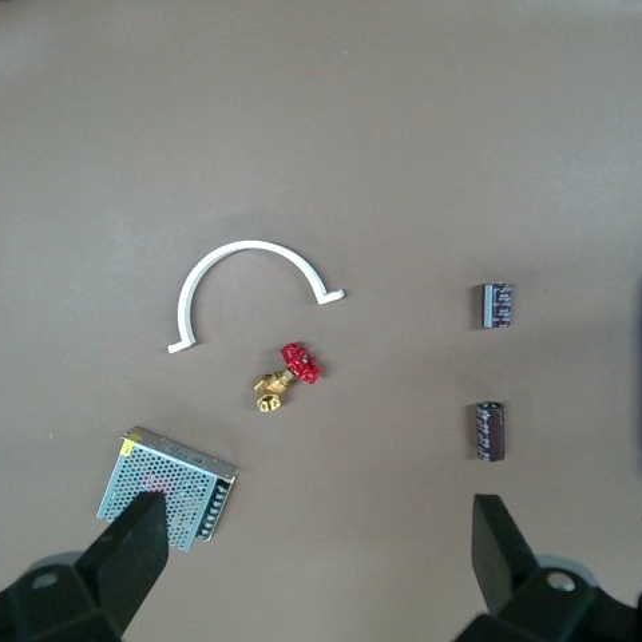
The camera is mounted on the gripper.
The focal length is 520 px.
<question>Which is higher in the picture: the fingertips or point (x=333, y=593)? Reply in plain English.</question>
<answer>In the picture, the fingertips appear higher than point (x=333, y=593).</answer>
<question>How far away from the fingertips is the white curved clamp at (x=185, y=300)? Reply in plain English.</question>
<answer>The Euclidean distance from the gripper fingertips to the white curved clamp at (x=185, y=300) is 44.1 cm.</answer>
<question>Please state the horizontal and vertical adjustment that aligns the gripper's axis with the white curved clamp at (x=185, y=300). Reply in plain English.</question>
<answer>The alignment correction needed for the white curved clamp at (x=185, y=300) in the tool frame is 17.1 cm left and 5.6 cm up.</answer>
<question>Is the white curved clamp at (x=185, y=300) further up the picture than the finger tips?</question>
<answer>Yes.</answer>
